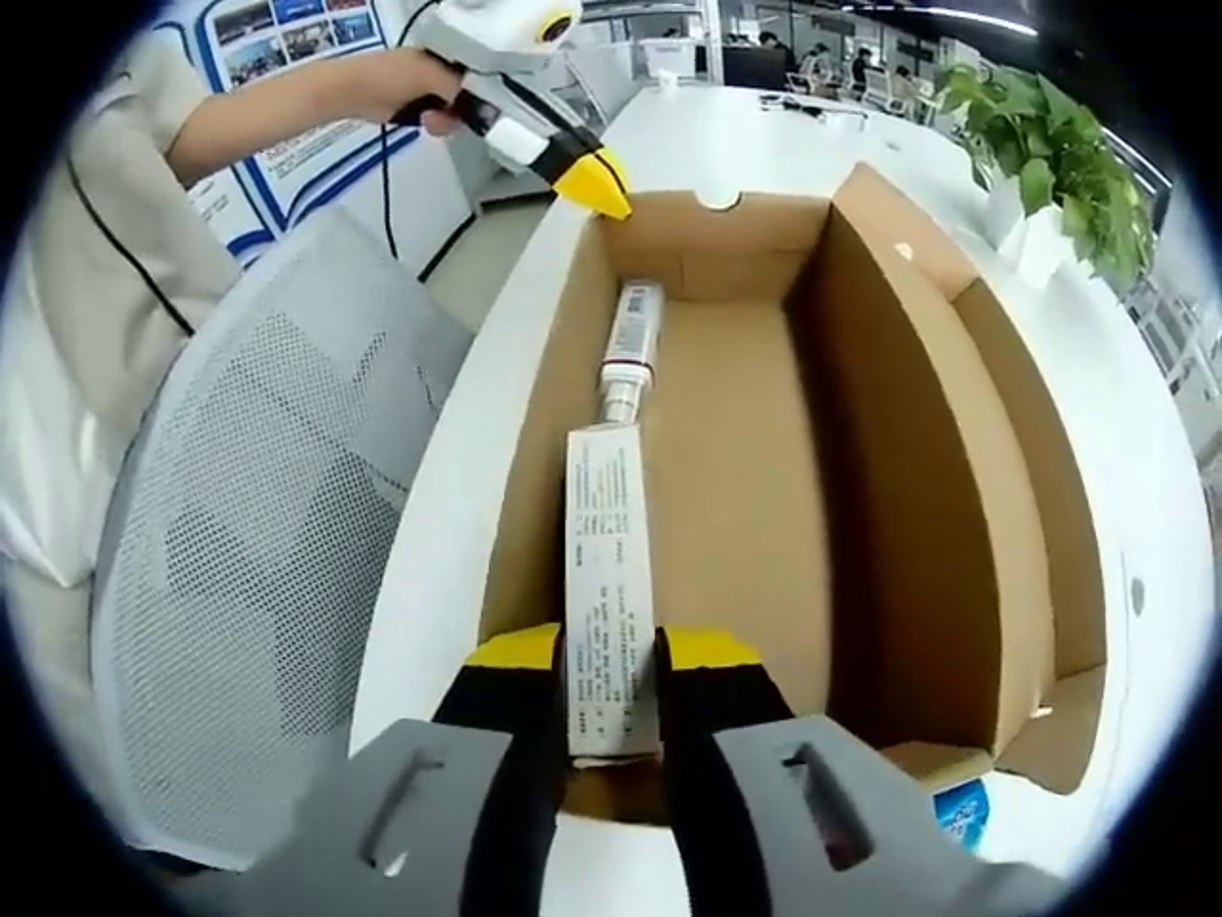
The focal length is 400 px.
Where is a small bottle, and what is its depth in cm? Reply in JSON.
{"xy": [625, 377], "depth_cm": 21.2}
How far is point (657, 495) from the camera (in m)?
0.202
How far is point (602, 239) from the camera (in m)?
0.224
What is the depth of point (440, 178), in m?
1.697
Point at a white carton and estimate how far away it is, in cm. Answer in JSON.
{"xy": [608, 583], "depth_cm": 12.1}
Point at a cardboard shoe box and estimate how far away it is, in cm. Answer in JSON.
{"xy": [871, 511], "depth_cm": 16.1}
